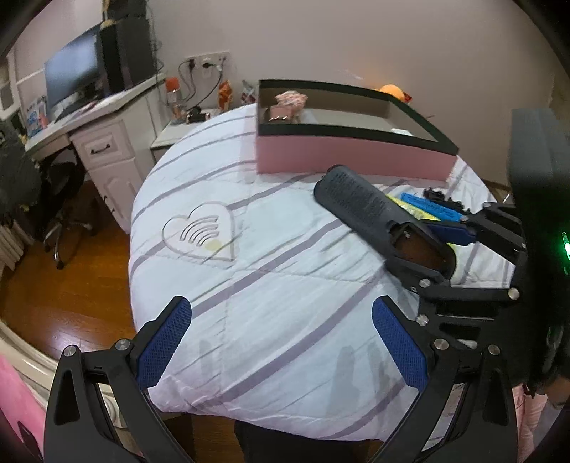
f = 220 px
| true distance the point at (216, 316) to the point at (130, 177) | 94 cm. |
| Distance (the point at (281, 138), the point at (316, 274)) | 14 cm. |
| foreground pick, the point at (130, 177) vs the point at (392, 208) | The point at (392, 208). |
